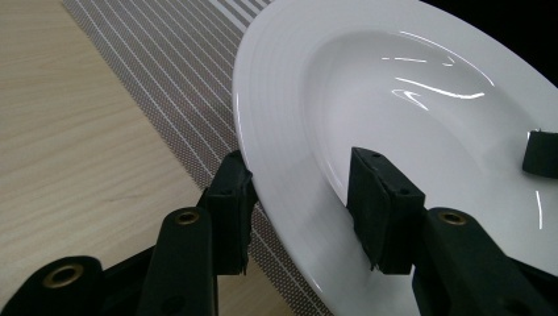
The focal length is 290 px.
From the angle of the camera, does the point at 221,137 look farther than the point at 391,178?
Yes

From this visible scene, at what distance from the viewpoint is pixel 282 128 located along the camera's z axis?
0.327 ft

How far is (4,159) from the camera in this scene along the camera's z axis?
17.3 cm

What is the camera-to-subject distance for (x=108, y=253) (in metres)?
0.16

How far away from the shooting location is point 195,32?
0.31 metres

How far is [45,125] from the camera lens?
194 mm

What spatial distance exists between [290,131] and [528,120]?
16.5cm

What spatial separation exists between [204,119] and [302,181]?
16.4 centimetres

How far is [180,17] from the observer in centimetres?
31.5

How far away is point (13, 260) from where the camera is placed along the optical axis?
14.6cm

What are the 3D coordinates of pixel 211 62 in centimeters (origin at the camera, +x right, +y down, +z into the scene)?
(-6.7, -9.5, 28.3)

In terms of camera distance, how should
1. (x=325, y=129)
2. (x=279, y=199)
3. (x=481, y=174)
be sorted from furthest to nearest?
(x=481, y=174), (x=325, y=129), (x=279, y=199)

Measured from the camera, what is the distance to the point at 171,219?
6.8 cm

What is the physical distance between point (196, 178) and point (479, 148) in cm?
18.6

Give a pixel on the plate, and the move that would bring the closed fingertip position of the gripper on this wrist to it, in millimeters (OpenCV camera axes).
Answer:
(409, 86), offset (75, -54, 70)

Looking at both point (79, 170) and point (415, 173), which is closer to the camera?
point (415, 173)

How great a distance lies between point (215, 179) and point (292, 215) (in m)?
0.03

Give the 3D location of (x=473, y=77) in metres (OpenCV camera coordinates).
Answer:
(0.124, -0.052, 0.182)
